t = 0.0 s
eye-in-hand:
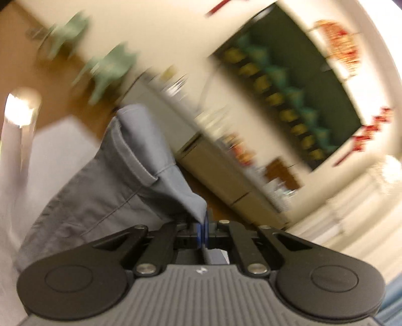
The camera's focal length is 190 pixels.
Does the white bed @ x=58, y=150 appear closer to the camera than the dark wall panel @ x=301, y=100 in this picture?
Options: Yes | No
Yes

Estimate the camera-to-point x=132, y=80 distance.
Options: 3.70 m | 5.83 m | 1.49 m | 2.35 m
1.49 m

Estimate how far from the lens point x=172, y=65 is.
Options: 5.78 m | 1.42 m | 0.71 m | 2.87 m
1.42 m

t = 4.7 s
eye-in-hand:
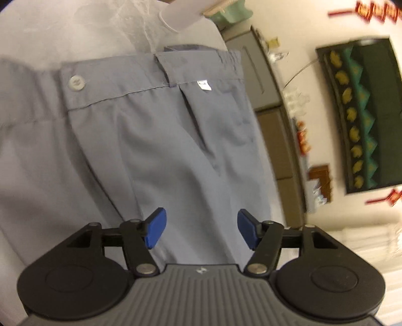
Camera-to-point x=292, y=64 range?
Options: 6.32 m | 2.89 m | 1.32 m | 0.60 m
1.32 m

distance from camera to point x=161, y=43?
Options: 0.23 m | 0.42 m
0.23 m

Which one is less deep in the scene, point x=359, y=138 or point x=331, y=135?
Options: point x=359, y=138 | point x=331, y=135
point x=359, y=138

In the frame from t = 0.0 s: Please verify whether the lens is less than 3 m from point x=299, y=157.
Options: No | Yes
Yes

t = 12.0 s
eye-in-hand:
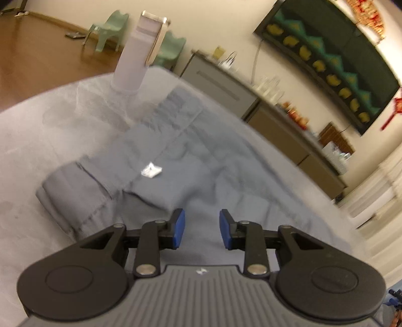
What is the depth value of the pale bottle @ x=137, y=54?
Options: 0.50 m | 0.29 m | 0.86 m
0.29 m

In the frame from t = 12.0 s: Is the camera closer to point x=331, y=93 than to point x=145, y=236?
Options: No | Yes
No

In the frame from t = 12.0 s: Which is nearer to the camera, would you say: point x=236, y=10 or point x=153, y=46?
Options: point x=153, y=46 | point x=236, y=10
point x=153, y=46

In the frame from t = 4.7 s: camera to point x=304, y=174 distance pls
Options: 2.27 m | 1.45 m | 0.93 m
1.45 m

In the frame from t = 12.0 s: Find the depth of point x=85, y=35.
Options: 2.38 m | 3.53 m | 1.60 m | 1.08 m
1.60 m

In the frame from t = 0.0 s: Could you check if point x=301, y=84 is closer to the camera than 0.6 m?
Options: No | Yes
No

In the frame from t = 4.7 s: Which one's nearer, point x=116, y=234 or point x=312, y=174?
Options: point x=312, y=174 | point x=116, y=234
point x=116, y=234

